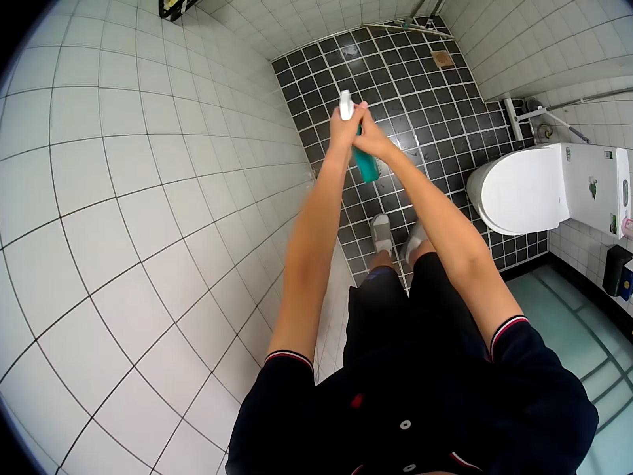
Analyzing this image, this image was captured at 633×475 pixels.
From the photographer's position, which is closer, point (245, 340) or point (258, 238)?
point (245, 340)

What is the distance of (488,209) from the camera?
77.6 centimetres

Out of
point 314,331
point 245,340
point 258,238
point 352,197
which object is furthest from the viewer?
point 352,197

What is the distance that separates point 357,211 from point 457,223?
1.034 meters

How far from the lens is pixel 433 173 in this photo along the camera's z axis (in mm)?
1168

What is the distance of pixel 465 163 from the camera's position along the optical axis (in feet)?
3.643

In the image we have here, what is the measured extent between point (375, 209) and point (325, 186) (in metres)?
0.942

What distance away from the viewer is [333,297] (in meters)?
0.975

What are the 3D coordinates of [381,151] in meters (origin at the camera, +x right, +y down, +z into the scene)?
(0.118, -0.162, 0.423)

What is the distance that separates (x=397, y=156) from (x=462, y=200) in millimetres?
1039

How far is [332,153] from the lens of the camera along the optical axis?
435 mm

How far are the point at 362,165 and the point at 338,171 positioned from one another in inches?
6.30

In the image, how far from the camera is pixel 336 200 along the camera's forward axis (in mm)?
424

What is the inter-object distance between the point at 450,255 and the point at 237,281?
0.397 meters

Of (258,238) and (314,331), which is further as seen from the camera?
(258,238)

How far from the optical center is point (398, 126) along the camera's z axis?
44.18 inches

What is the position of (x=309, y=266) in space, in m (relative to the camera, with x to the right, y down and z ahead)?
(-0.011, 0.045, 0.373)

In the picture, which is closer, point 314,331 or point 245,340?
point 314,331

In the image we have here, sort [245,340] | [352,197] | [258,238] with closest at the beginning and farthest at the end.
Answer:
[245,340], [258,238], [352,197]

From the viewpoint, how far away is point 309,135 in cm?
131.1

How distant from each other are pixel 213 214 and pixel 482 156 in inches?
52.50

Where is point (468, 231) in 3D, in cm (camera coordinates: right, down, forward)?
(21.7, -1.1, 30.0)

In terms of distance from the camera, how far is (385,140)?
0.429 meters
